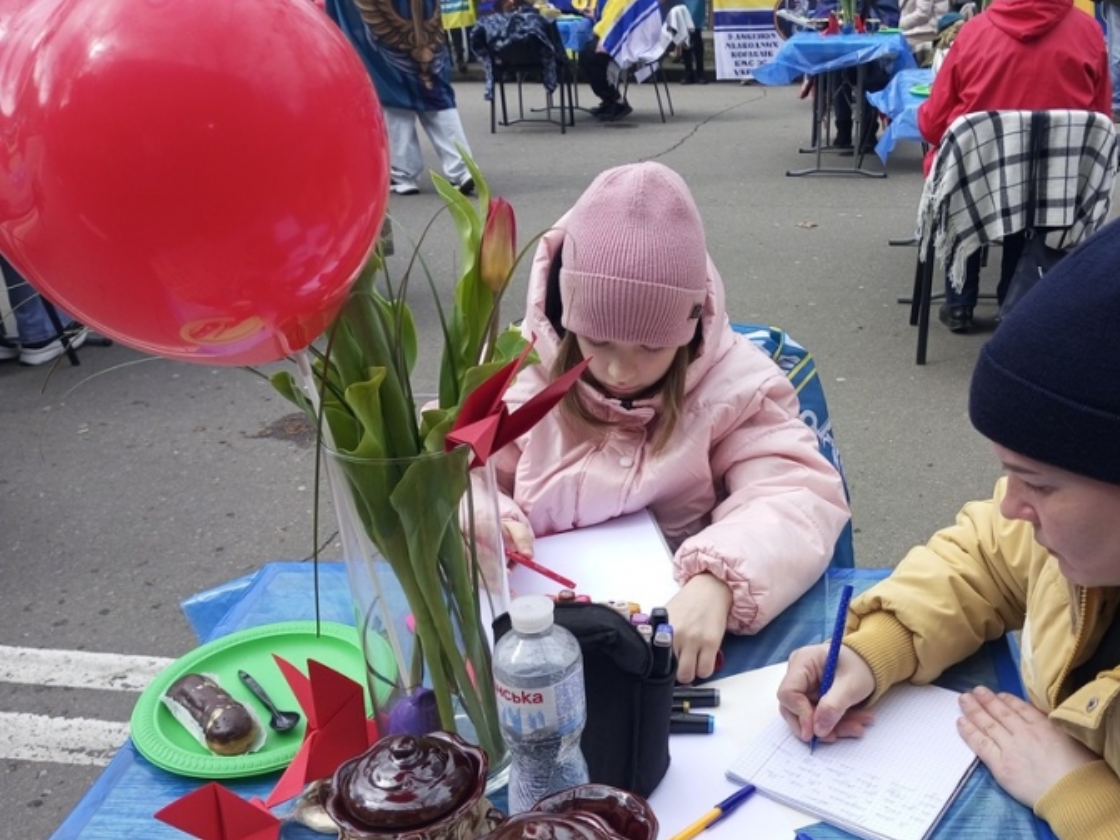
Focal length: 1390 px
nearest pick (the green plastic plate, the glass vase) ... The glass vase.
the glass vase maximum length ... 21 cm.
depth to the open notebook seen at (870, 770) ... 93 cm.
